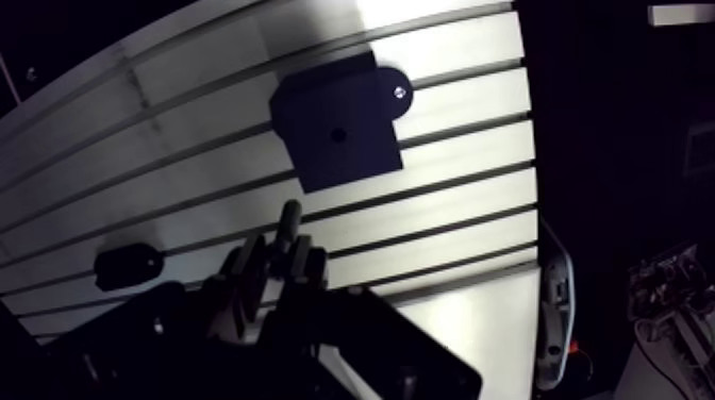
The camera sees the spot at pixel x=115, y=50 at a depth of 29.6 cm.
distance from the spot at pixel x=309, y=143 to the spot at pixel x=263, y=25 is roughly 11.1 cm
Going straight from the spot at pixel x=154, y=126 to the spot at pixel x=115, y=50 covers 8.1 cm.
Seen from the camera, the spot at pixel x=446, y=101 lies at a depth of 33.1 cm.
The spot at pixel x=309, y=143 lies at roughly 27.5 cm from the camera.
Of the spot at pixel x=256, y=140 and the spot at pixel x=263, y=25, the one in front from the camera's view is the spot at pixel x=263, y=25.
The z-distance from the camera to the spot at pixel x=154, y=126 is 33.7 cm.
The estimated depth of the spot at pixel x=111, y=70 from the camera is 31.1 cm.
